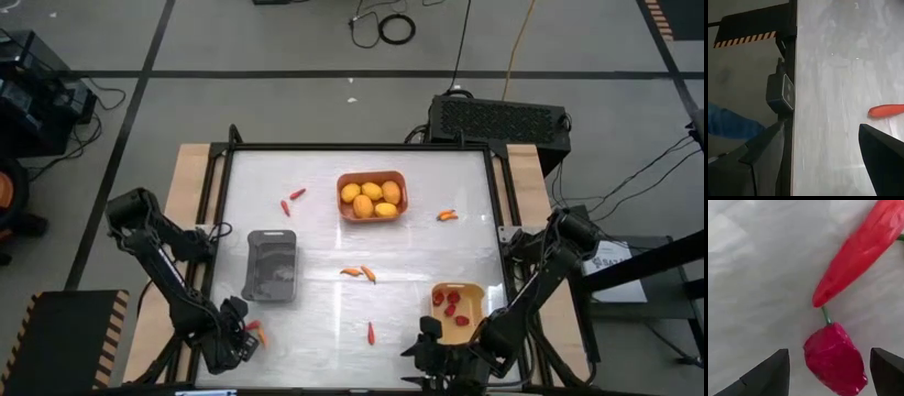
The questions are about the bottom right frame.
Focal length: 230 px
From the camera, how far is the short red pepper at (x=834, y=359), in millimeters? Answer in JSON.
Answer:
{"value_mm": 101}
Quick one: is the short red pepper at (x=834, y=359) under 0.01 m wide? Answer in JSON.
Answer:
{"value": false}
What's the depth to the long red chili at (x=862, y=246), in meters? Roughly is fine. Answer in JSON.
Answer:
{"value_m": 0.09}
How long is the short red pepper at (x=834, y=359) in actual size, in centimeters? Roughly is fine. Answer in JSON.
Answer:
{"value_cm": 3}
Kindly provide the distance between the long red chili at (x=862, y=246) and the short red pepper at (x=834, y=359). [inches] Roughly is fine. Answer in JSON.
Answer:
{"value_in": 2}
